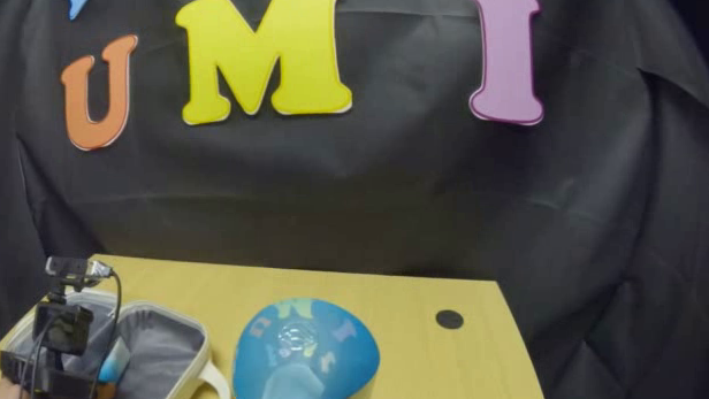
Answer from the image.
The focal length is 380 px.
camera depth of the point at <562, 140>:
26.2 inches
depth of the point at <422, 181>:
28.3 inches
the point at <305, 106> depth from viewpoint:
27.1 inches
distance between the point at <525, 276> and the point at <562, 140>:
13.6 inches
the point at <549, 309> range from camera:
31.5 inches
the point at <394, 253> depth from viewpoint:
30.9 inches
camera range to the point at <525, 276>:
30.5 inches
